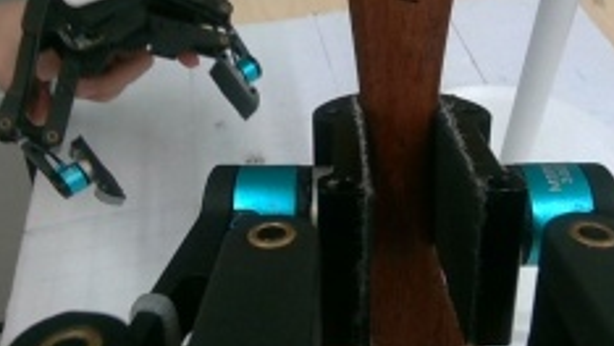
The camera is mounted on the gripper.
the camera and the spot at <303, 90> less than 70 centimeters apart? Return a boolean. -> true
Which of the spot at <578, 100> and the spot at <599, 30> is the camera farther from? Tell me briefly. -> That's the spot at <599, 30>.
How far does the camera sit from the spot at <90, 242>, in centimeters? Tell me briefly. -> Maybe 41.3 centimeters.
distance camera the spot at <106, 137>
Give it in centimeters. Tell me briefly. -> Depth: 47.6 centimeters.
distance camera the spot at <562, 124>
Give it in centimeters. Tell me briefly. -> Its depth is about 43.0 centimeters.
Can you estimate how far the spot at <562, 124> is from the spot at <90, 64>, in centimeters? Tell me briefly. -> It's about 33.8 centimeters.
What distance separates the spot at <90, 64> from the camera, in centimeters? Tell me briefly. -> About 32.3 centimeters.
